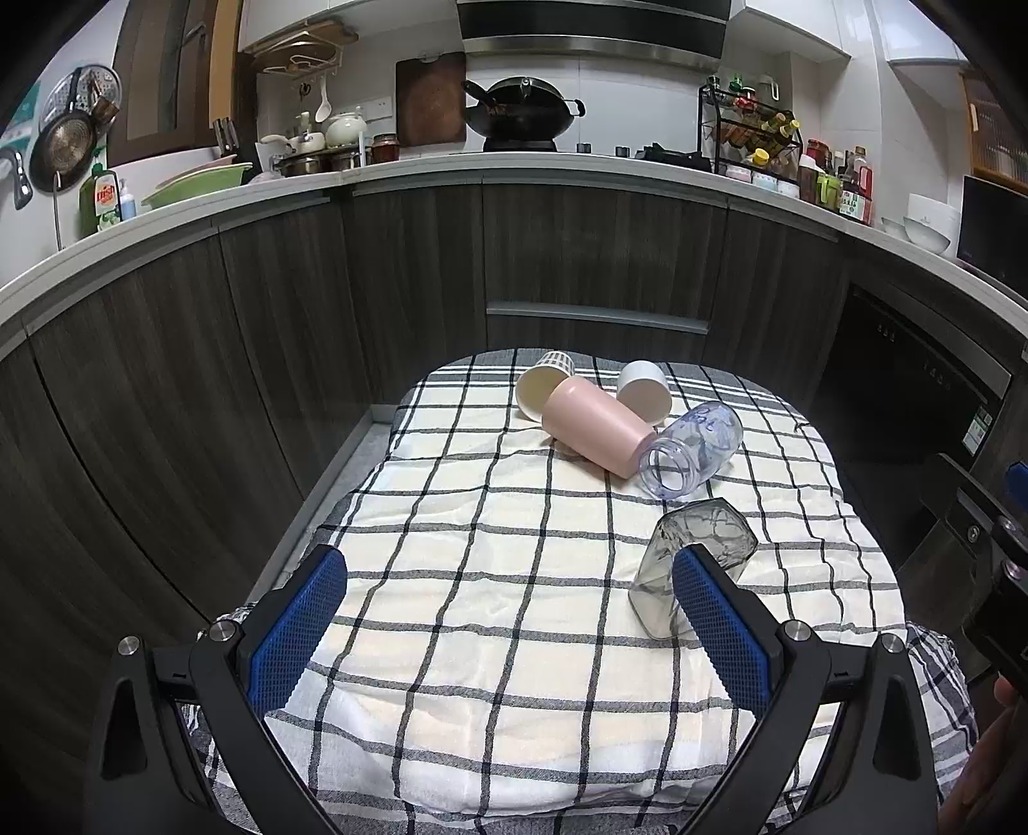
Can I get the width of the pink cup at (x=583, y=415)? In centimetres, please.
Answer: 6.7 centimetres
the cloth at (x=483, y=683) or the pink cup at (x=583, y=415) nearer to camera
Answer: the cloth
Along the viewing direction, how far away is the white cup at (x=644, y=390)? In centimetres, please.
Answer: 43.9 centimetres
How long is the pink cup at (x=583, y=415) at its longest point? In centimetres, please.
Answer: 11.1 centimetres
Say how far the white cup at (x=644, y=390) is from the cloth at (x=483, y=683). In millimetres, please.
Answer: 351 millimetres
